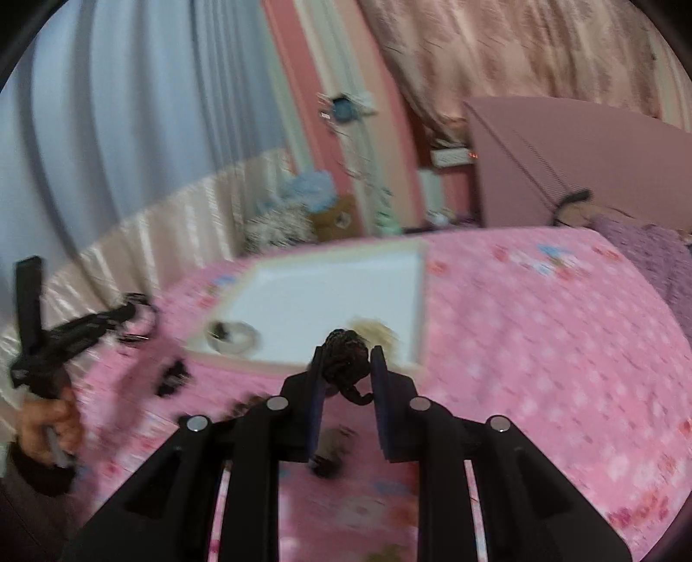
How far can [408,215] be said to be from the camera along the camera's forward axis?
3.666 feet

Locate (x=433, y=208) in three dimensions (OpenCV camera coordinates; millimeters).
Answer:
(370, -323, 1064)

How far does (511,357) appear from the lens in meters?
0.213

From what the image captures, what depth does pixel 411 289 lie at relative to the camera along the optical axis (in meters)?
0.359

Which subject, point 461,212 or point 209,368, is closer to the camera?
point 209,368

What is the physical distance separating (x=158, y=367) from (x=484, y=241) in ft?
1.926

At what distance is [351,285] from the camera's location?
40.8cm

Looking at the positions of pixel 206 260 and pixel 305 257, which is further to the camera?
pixel 206 260

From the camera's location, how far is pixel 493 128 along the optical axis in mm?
717

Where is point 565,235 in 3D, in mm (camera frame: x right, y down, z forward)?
(385, -85, 346)

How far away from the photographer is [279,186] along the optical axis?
1.180m

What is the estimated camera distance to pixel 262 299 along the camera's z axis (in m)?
0.450

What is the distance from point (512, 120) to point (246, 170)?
3.275ft

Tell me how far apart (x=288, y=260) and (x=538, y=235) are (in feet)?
1.510

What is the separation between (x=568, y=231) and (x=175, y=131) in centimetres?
98.7

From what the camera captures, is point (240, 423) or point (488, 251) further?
point (488, 251)

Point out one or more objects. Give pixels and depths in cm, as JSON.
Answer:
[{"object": "watch", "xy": [231, 335], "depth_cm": 34.1}]

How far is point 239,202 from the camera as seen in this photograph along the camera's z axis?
830mm
